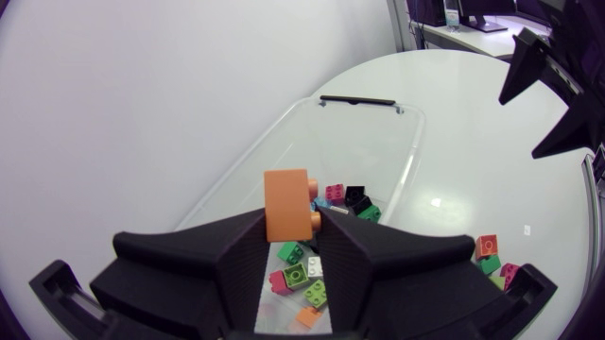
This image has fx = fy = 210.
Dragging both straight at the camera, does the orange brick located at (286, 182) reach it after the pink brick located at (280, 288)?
no
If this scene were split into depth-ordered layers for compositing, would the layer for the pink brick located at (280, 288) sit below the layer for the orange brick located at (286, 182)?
yes
